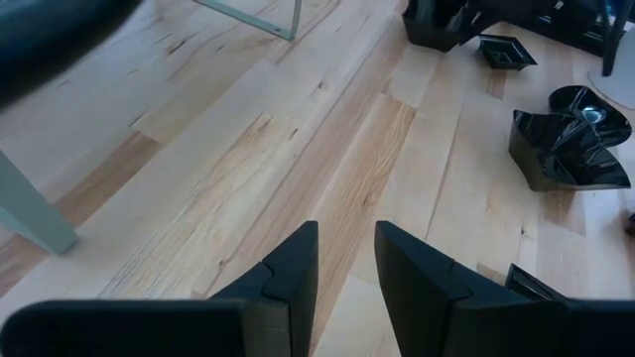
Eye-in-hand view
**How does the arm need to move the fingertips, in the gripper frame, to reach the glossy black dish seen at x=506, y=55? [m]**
The fingertips need to go 0.236m to the right, 0.070m up and 0.358m forward.

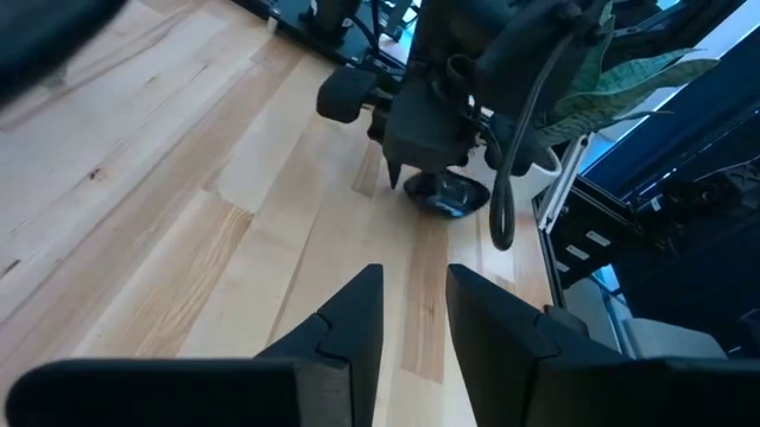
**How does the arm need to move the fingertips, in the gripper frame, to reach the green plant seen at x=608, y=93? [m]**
The fingertips need to go 0.207m to the right, 0.043m up and 0.291m forward.

